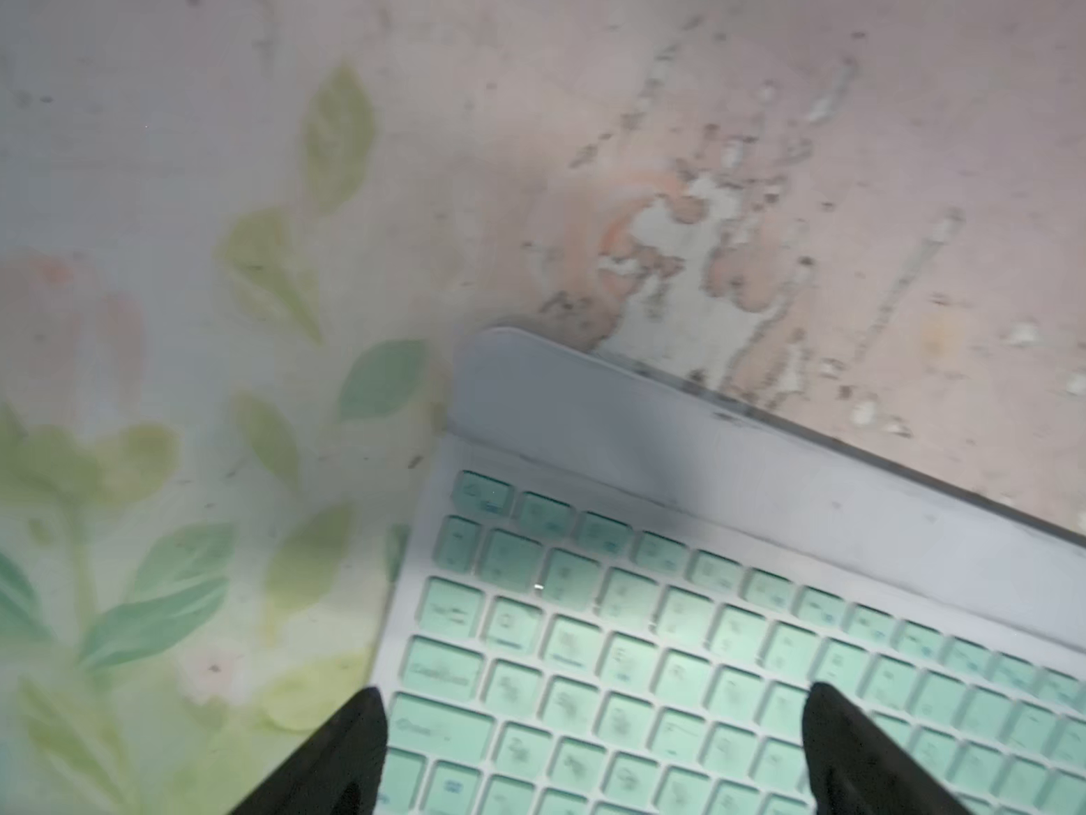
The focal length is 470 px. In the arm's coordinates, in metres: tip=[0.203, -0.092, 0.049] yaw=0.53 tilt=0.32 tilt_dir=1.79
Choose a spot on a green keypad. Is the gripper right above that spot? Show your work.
Green keypad: at (574, 572)
Where the gripper would land: (585, 578)
Offset right in the image ~ -0.003 m
Offset up in the image ~ 0.002 m
Image right, in the arm's axes = (cos(yaw), sin(yaw)) = (cos(0.53), sin(0.53)) = (0.863, 0.506)
Image up, in the arm's axes = (-sin(yaw), cos(yaw)) = (-0.506, 0.863)
Move = offset right * image right + offset up * image up = -0.003 * (0.863, 0.506) + 0.002 * (-0.506, 0.863) = (-0.004, 0.000) m
Target = tip + move = (0.203, -0.092) + (-0.004, 0.000) = (0.199, -0.092) m
Distance to move = sqrt((-0.004)**2 + 0.000**2) = 0.004 m
Lined up (within 0.02 m)? 0.004 < 0.02, so yes
